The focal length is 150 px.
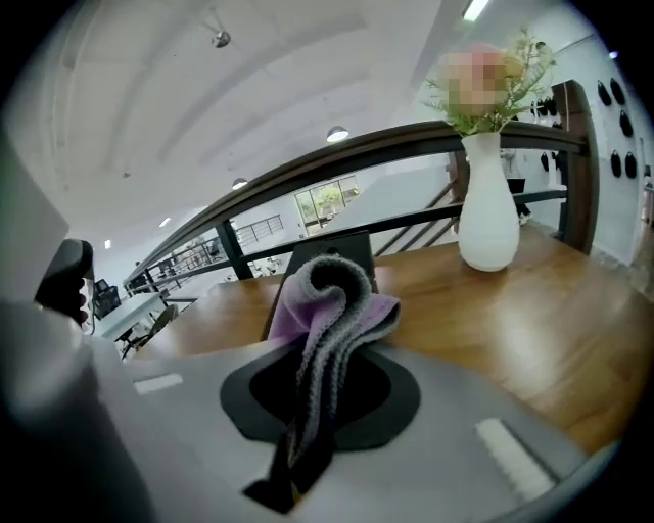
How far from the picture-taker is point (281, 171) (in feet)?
1.41

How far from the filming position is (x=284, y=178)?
433 mm

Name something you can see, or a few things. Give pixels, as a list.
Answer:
- dark block (347, 247)

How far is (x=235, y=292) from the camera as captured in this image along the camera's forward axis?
0.45 m

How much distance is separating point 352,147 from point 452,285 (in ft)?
1.35

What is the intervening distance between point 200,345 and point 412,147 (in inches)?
28.23

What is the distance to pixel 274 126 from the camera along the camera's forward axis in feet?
11.71

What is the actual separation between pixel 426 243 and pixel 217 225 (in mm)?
1974

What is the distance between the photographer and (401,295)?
240 millimetres

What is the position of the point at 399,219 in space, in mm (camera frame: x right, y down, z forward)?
(222, -124, 428)

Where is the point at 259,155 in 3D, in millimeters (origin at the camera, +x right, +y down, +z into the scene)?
(-2311, -3696, 4594)

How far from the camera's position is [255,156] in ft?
15.14

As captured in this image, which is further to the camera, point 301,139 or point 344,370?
point 301,139

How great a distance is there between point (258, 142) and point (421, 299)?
5.89 m

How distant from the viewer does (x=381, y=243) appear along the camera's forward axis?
181.9 centimetres

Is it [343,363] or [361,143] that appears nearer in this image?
[343,363]

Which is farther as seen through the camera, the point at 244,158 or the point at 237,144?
the point at 244,158

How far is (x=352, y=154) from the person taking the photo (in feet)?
1.24
